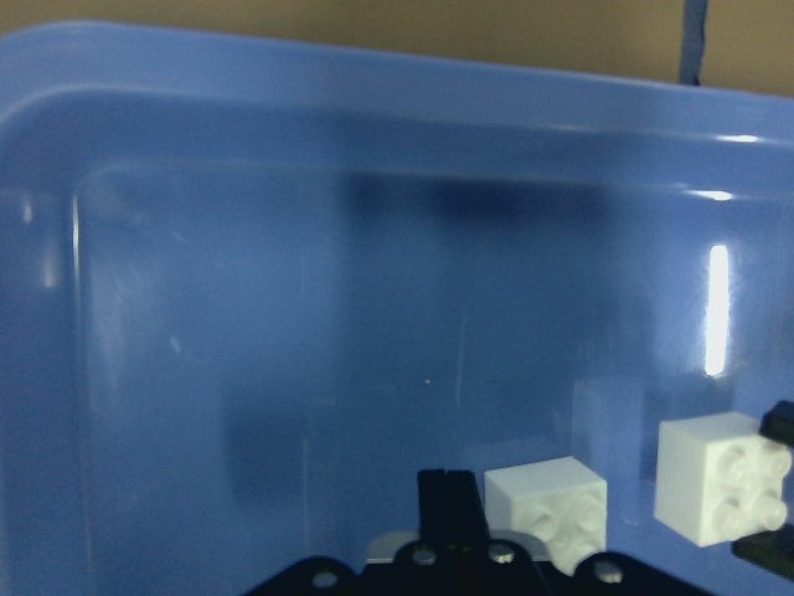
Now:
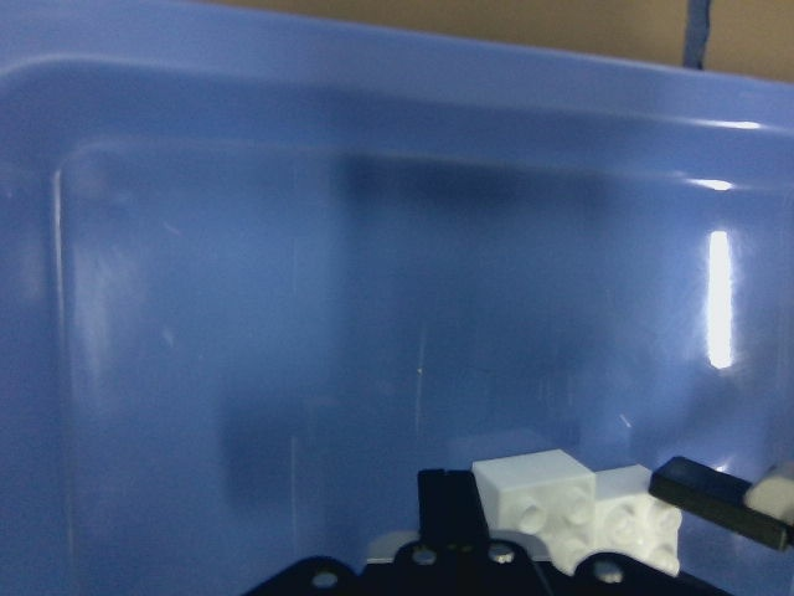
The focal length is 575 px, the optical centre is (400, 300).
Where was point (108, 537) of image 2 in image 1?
[124, 539]
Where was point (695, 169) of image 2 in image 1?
[694, 181]
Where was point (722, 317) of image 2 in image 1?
[725, 325]
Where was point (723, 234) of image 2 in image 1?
[724, 243]
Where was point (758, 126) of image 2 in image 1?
[755, 139]
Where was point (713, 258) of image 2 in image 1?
[714, 268]
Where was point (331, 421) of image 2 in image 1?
[337, 429]
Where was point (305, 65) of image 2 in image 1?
[308, 90]
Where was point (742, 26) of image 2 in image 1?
[742, 38]
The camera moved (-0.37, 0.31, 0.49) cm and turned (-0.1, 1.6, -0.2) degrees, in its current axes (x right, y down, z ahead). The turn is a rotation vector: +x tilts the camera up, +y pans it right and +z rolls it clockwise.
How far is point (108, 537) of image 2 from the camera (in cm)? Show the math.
Same point in image 1: (124, 539)
Lens distortion: small
With the camera's turn undone = (124, 539) rotated by (0.1, -1.6, 0.2) degrees = (103, 540)
Parallax in x = 103 − 108 = -5 px, too small to triangulate
Estimated depth ≈ 15.1 cm
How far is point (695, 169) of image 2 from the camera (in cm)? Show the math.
Same point in image 1: (694, 181)
Lens distortion: small
With the camera's turn undone = (694, 181) rotated by (0.1, -1.6, 0.2) degrees = (675, 183)
Parallax in x = 675 − 695 = -20 px
Pixels from centre = 675 − 400 = 275 px
Depth = (focal length × move right − pixels from centre × move ahead) / parallax = (575 × (-0.37) − 275 × 0.49) / (-20) = (-212.75 − 134.75) / (-20) = -347.5 / (-20) = 17.4 cm
